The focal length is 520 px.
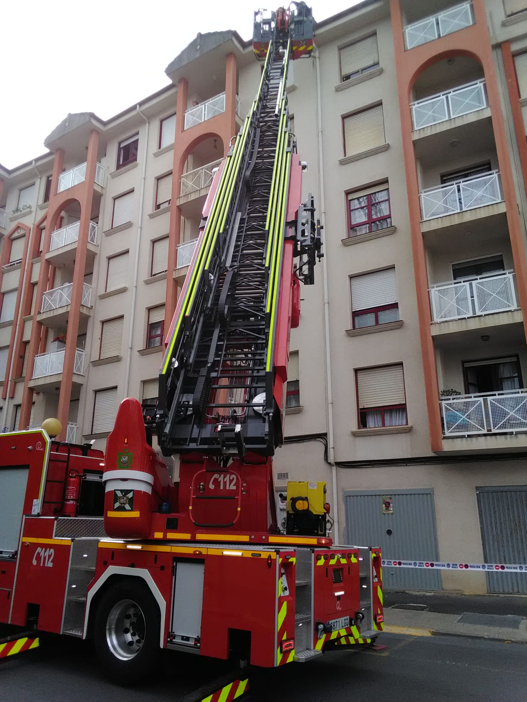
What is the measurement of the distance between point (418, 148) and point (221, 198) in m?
8.99

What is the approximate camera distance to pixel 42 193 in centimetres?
2647

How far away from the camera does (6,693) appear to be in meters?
5.42

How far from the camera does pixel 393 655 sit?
6.75m

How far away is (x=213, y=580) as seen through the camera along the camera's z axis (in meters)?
5.09

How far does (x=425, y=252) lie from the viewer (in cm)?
1427

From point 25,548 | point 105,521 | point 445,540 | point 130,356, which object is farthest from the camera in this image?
point 130,356

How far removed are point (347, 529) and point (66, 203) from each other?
18.4 m

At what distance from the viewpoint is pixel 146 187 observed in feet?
71.4

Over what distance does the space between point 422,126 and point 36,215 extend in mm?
19434

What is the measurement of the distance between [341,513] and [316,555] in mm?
8925

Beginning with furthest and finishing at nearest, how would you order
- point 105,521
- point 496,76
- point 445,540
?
1. point 496,76
2. point 445,540
3. point 105,521

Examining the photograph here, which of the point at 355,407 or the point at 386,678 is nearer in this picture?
the point at 386,678

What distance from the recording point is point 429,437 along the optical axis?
13.1 meters

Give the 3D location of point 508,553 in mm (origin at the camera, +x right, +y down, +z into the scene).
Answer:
(5542, 4577, 11758)

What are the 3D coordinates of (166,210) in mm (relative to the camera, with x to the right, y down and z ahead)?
(-3835, -5544, 20500)

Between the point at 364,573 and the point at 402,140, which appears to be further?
the point at 402,140

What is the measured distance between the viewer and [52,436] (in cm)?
992

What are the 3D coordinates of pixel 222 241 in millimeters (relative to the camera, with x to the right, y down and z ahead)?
(-624, -1676, 7996)

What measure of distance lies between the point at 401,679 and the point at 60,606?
413cm

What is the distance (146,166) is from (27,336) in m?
9.25

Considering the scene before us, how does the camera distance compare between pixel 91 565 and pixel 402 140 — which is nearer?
pixel 91 565

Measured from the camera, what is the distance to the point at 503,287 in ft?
41.5
